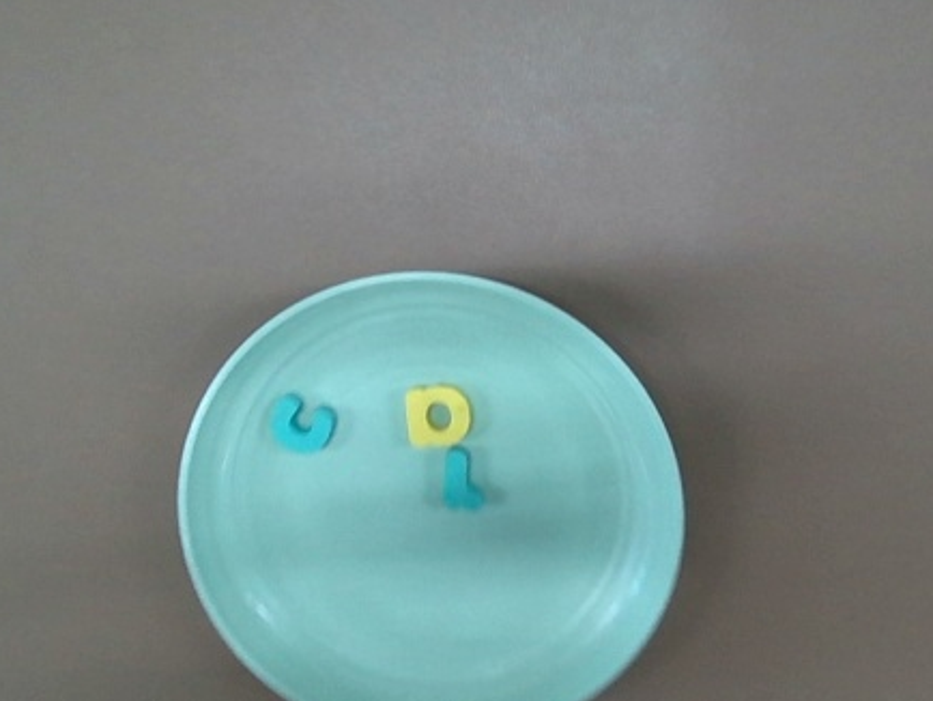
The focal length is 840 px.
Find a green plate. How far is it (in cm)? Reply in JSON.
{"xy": [441, 594], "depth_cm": 34.8}
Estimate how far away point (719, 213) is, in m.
0.318
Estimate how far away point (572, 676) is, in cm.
34.7
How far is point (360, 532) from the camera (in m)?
0.341
